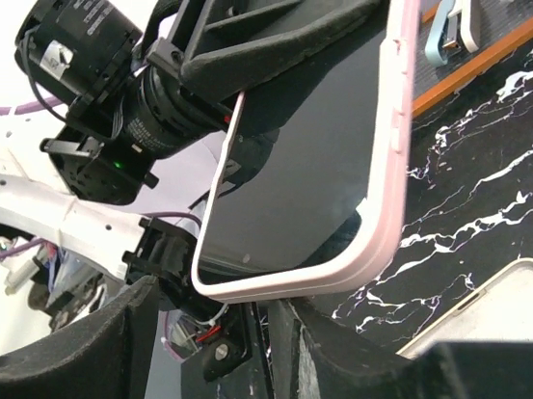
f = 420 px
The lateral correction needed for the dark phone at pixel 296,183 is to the right.
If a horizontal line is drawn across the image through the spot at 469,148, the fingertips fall below it.
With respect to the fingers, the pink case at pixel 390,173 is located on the right.
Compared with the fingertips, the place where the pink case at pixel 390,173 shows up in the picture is higher.
